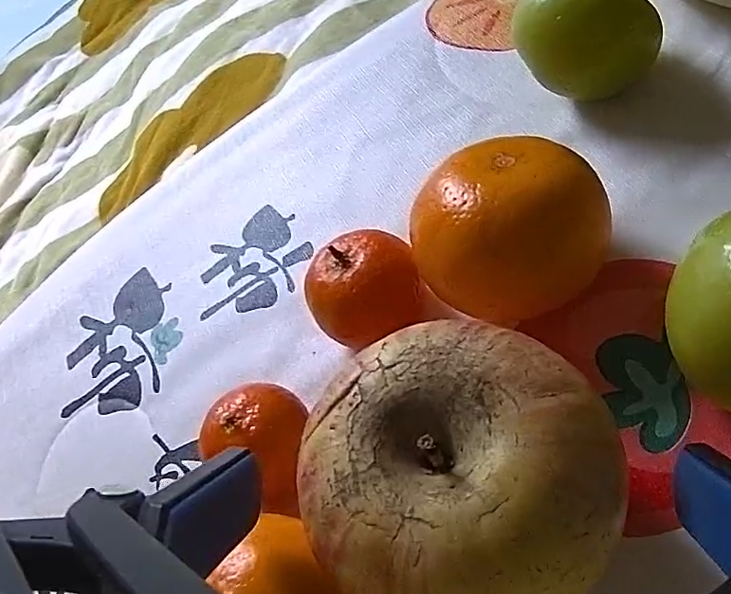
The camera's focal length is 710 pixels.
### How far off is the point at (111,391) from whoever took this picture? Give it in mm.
About 280 millimetres

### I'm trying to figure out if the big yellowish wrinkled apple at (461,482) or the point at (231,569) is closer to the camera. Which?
The big yellowish wrinkled apple at (461,482)

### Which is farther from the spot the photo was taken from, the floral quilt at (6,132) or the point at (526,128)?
The floral quilt at (6,132)

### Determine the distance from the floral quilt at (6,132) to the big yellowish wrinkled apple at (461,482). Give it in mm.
About 1060 millimetres

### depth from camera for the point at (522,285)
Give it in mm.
About 188 millimetres

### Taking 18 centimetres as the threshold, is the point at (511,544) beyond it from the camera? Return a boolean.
False

